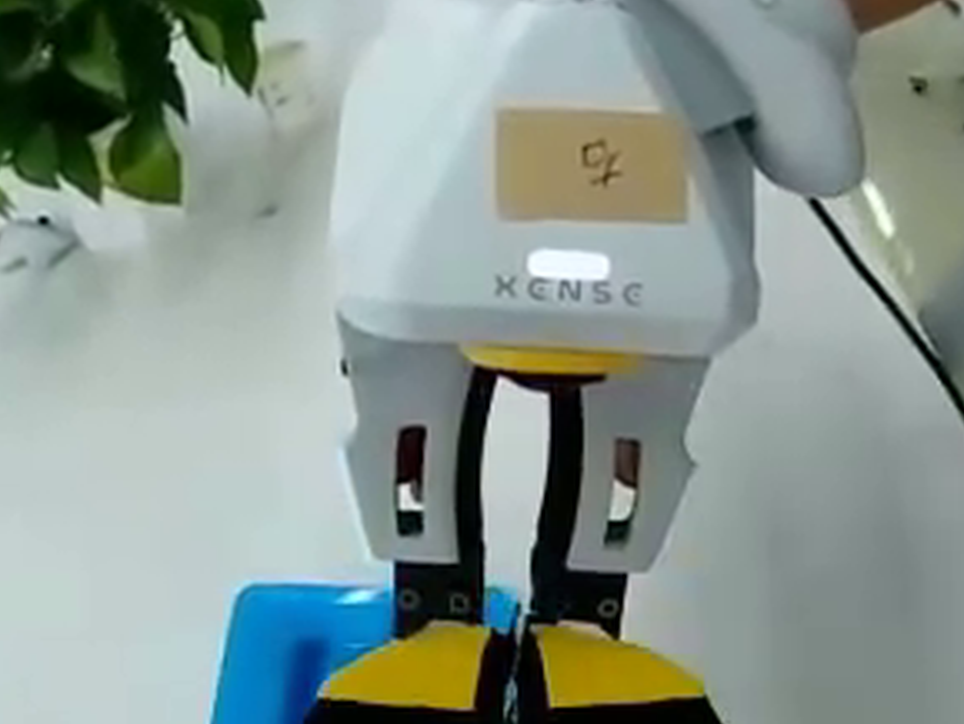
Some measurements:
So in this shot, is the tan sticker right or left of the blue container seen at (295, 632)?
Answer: right
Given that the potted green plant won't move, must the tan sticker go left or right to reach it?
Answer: left
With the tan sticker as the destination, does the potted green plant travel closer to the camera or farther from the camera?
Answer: closer
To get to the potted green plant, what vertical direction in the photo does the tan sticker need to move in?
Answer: up
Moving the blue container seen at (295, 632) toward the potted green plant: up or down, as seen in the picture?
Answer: up
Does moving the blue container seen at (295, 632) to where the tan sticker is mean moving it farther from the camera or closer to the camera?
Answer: closer
